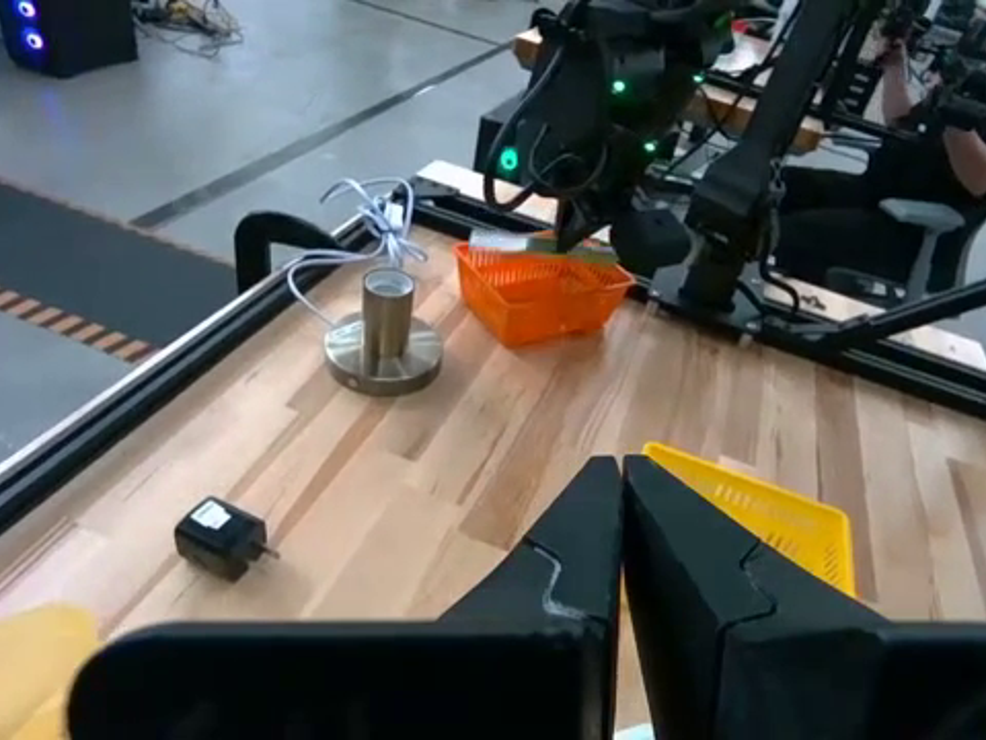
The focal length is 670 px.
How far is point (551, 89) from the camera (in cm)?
48.8
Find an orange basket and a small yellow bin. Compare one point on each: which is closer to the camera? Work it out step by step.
Orange basket: pixel (537, 297), depth ≈ 64.4 cm
Small yellow bin: pixel (802, 525), depth ≈ 49.3 cm
Depths: 49.3 < 64.4
Closer to the camera: small yellow bin
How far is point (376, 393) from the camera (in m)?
0.552
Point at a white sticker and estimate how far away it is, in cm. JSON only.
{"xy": [208, 514], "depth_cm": 39.4}
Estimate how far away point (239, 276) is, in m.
0.658
